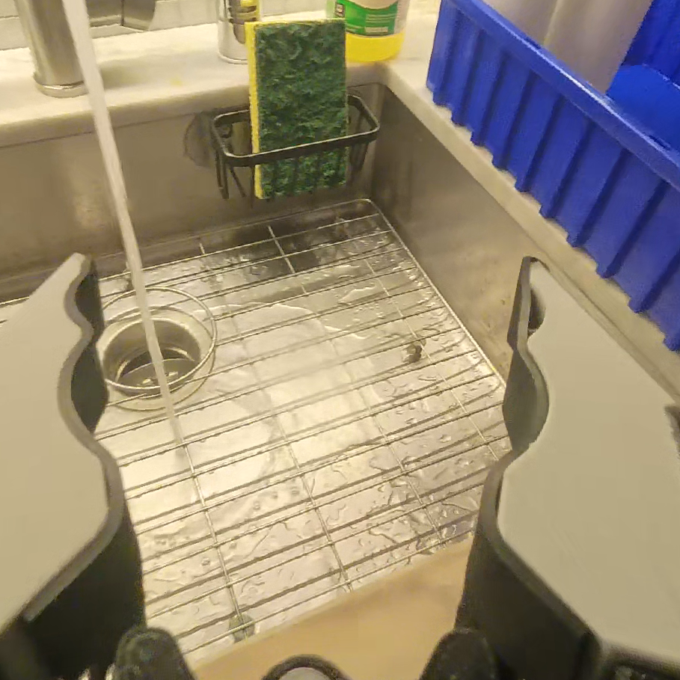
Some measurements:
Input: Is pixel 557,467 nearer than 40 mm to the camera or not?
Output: No
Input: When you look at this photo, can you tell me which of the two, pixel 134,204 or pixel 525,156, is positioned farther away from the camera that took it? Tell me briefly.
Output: Pixel 134,204, I'd say.
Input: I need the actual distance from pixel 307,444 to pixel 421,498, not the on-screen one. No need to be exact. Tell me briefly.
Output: ~102 mm
